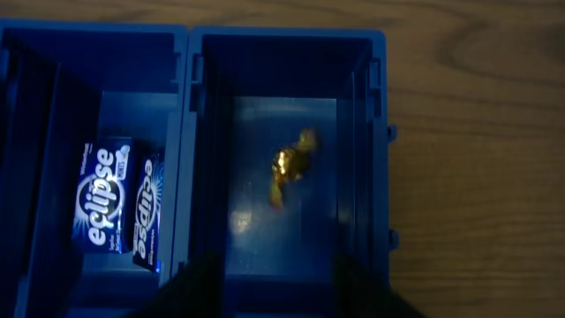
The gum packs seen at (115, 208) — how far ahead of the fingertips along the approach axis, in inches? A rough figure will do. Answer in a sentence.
Only counting the approach direction, the gum packs seen at (115, 208) is forward of the fingertip plane by 3 inches.

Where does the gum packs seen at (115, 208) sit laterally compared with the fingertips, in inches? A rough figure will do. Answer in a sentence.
The lateral offset of the gum packs seen at (115, 208) from the gripper fingertips is 4 inches left.

